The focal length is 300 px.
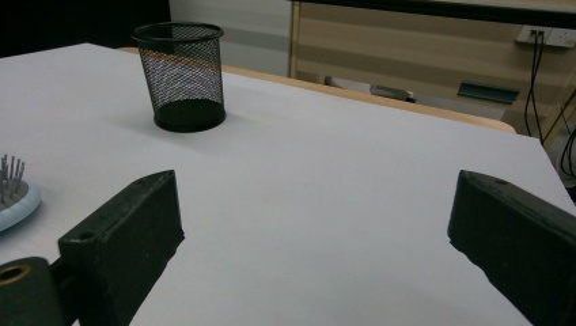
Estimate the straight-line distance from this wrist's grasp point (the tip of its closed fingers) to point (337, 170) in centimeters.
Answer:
16.8

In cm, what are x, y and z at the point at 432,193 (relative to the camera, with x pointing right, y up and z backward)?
(12.5, -2.7, -25.3)

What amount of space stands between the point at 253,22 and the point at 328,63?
432mm

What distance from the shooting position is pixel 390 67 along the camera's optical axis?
4.462 ft

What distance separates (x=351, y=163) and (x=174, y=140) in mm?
182

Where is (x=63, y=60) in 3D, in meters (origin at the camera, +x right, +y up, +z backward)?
(-0.394, 0.180, -0.515)

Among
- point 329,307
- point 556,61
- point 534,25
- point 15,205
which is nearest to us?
point 329,307

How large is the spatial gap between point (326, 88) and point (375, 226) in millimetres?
357

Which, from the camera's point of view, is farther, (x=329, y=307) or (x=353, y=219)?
(x=353, y=219)

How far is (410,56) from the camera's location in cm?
129.5

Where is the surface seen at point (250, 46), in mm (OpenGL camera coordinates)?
(-194, 614, -1563)

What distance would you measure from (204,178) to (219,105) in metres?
0.112

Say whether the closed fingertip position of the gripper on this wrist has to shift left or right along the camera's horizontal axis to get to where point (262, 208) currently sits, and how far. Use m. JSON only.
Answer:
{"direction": "left", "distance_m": 0.028}

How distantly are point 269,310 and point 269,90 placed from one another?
340mm

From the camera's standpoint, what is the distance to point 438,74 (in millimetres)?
1286

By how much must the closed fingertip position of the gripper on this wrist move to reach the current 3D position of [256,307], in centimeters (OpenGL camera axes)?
(-2.6, -7.3, -4.9)

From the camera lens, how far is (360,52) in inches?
54.21

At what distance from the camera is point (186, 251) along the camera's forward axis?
190 mm

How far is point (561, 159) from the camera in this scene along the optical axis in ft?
4.036

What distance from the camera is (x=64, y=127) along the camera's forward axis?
0.318 m

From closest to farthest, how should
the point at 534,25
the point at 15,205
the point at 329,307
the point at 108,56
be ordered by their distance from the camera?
the point at 329,307 < the point at 15,205 < the point at 108,56 < the point at 534,25

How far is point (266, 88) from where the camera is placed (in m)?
0.449

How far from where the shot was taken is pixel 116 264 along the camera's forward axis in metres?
0.061

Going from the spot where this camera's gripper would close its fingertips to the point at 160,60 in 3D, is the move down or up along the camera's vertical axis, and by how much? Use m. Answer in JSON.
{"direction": "up", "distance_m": 0.103}

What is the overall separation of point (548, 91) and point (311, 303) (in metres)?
1.419

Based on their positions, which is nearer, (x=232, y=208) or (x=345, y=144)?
(x=232, y=208)

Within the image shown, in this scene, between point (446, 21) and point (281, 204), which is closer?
point (281, 204)
